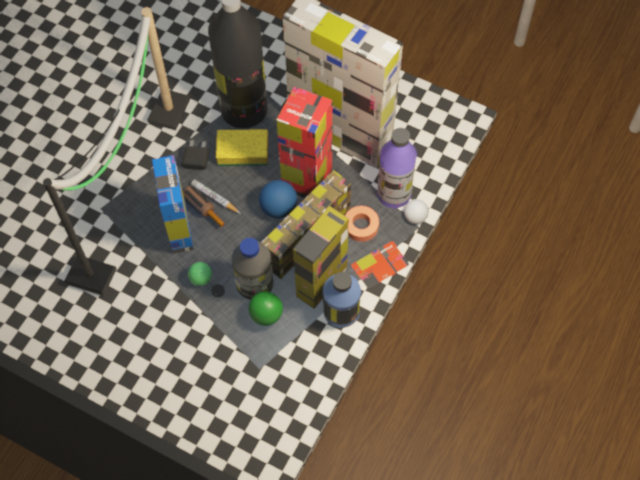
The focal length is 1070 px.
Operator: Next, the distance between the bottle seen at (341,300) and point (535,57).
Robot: 1.35 m
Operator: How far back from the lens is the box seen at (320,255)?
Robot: 1.65 m
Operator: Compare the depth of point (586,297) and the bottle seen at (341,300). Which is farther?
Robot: point (586,297)
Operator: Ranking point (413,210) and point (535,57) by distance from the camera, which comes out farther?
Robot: point (535,57)
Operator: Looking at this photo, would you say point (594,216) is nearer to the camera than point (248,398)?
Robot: no
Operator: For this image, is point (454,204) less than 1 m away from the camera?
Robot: no
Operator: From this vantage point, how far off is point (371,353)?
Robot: 2.43 m
